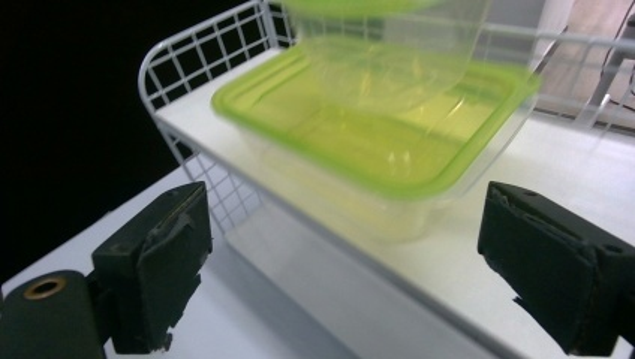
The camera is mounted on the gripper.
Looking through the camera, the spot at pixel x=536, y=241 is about 0.072 m away.
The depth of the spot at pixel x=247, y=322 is 0.351 m.
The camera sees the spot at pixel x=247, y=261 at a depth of 0.405 m.
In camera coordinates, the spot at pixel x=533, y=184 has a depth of 0.173 m.
